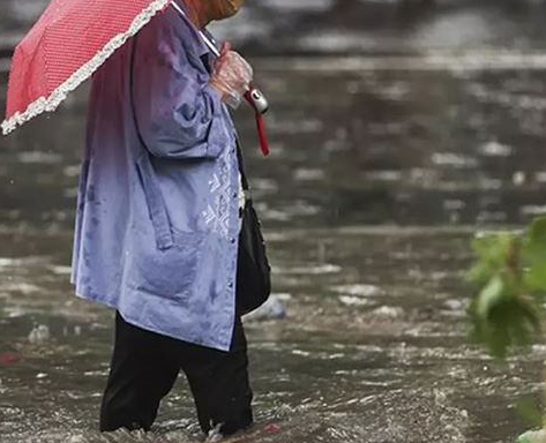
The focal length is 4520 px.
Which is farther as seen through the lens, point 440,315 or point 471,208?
point 471,208

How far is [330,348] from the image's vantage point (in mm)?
16302

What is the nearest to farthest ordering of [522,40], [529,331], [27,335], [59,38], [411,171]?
[529,331]
[59,38]
[27,335]
[411,171]
[522,40]

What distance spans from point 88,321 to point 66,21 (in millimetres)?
5434

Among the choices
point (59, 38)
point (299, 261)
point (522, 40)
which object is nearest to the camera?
point (59, 38)

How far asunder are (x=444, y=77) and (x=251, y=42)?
5.27 meters

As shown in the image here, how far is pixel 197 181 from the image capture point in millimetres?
12170

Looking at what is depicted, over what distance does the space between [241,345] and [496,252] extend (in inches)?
176

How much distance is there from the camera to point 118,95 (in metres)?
12.2

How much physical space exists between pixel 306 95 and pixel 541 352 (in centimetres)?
1957

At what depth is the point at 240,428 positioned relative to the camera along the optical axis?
42.8 feet

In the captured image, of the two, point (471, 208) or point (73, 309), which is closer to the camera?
point (73, 309)

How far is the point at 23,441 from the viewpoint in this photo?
44.0 feet

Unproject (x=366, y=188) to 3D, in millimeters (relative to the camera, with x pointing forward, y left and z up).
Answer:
(24913, -515, 181)

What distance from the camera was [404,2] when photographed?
5329 centimetres

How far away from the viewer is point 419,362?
51.5 ft

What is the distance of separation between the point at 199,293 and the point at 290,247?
8.69 m

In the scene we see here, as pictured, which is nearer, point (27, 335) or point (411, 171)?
point (27, 335)

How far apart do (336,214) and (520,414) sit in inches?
358

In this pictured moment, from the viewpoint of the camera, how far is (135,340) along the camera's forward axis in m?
12.6

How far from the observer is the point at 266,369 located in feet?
51.4

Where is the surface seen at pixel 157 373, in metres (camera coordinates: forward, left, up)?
(12.89, 0.33, -0.43)

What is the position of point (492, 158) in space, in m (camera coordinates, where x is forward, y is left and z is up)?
(27.34, -1.33, 0.38)
